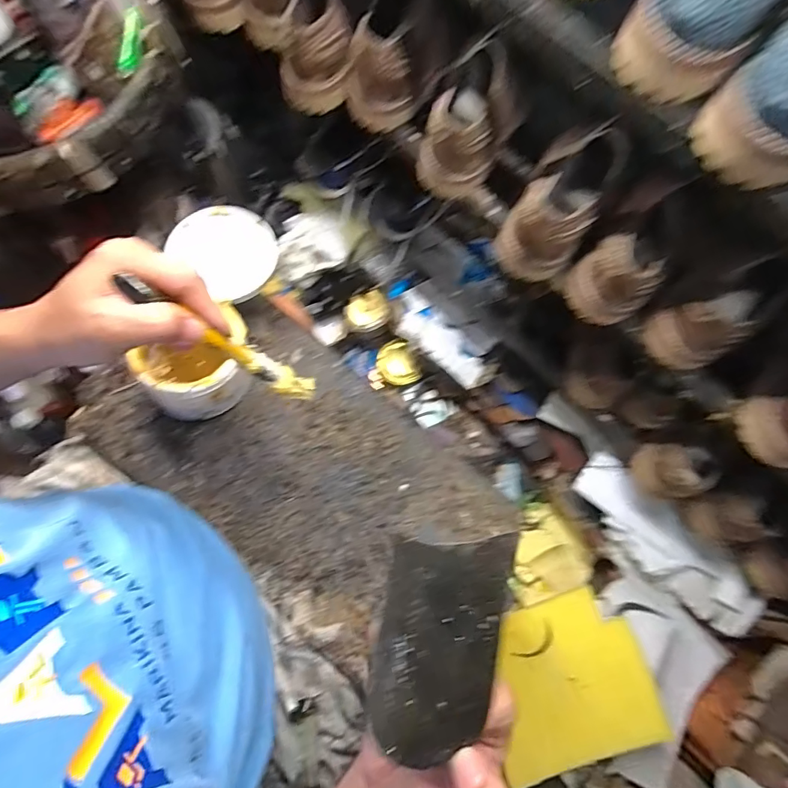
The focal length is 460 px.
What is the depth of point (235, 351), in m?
0.335
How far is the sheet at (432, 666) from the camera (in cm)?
26.4
